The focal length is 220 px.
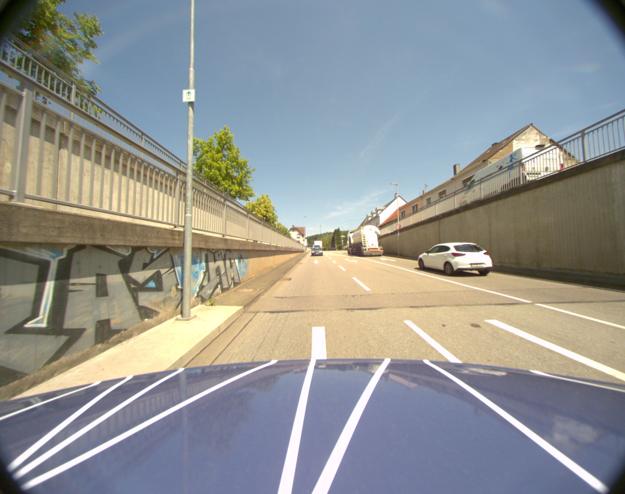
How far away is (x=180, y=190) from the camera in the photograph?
4657 millimetres

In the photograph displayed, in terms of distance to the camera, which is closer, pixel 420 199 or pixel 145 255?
pixel 145 255

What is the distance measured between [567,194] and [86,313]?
14188mm

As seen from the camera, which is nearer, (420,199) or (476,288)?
(476,288)

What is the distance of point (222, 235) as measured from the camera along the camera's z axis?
6841mm

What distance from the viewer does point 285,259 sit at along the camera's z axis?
65.8ft

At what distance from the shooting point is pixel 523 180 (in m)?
10.4

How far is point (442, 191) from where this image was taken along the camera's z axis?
30.0 meters

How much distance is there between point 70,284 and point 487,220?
16.2 m

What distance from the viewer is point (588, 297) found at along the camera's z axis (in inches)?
260

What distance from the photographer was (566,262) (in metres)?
8.53

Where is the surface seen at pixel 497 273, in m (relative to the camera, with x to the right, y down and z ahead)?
(7.06, 0.93, 8.43)

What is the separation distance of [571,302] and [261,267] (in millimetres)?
11225

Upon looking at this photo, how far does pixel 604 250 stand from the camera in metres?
7.39

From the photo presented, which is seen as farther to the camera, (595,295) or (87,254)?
(595,295)

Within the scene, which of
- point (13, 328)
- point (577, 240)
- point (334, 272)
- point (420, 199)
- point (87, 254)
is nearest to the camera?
point (13, 328)

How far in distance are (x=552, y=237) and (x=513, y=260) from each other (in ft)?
6.63

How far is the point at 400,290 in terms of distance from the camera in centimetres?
822

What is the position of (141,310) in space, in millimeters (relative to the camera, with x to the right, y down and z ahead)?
(-2810, 1000, 3589)

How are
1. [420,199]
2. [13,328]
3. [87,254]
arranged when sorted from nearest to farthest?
1. [13,328]
2. [87,254]
3. [420,199]

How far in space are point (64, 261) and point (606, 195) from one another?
13620mm

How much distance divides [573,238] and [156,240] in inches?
524

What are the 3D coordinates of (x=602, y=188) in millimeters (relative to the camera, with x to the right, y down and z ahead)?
(9787, -2051, 7431)
